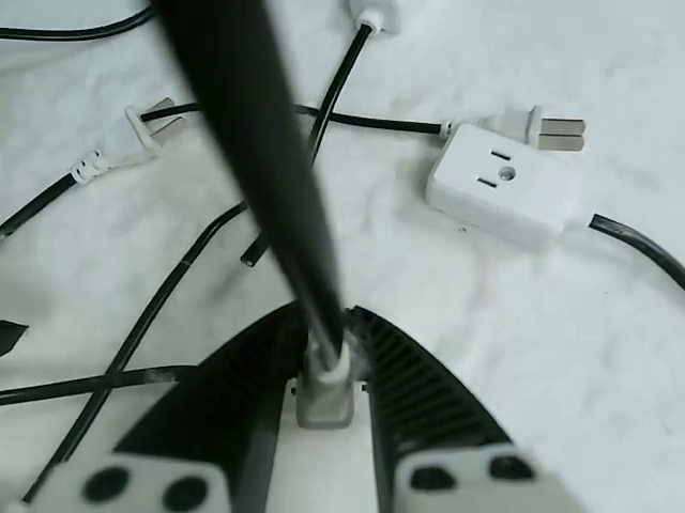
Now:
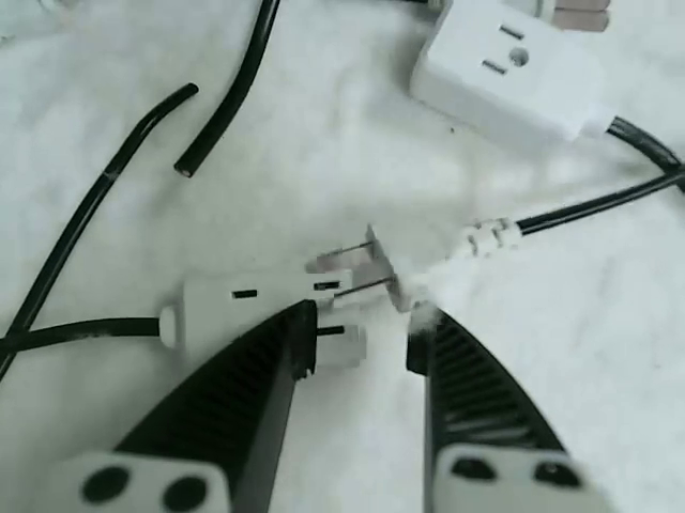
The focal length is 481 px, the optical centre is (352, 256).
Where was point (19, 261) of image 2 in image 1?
[105, 339]
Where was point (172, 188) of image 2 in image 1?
[235, 276]
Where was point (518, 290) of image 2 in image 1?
[529, 362]
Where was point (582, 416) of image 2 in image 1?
[597, 479]
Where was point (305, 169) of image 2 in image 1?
[343, 262]
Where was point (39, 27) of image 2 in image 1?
[136, 157]
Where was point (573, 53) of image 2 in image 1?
[555, 169]
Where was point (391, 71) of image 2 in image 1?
[411, 185]
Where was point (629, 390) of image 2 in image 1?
[638, 454]
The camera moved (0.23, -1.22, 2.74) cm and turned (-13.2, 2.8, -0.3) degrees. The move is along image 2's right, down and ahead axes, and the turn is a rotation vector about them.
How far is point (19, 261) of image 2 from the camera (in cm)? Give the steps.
In image 1: (105, 339)
Lens distortion: small
Without the rotation = (105, 339) rotated by (13.2, -2.8, 0.3) degrees = (78, 227)
Shift in x = 78 - 19 = 59 px
Pixels from centre = 78 - 352 = -274 px
Depth = (focal length * move right - pixels from centre * move ahead) / shift = (481 * 0.23 - (-274) * 2.74) / 59 = (110.63 - (-750.76)) / 59 = 861.39 / 59 = 14.6 cm
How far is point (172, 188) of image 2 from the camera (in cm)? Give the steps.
In image 1: (235, 276)
Lens distortion: small
Without the rotation = (235, 276) rotated by (13.2, -2.8, 0.3) degrees = (208, 163)
Shift in x = 208 - 172 = 36 px
Pixels from centre = 208 - 352 = -144 px
Depth = (focal length * move right - pixels from centre * move ahead) / shift = (481 * 0.23 - (-144) * 2.74) / 36 = (110.63 - (-394.56)) / 36 = 505.19 / 36 = 14.0 cm
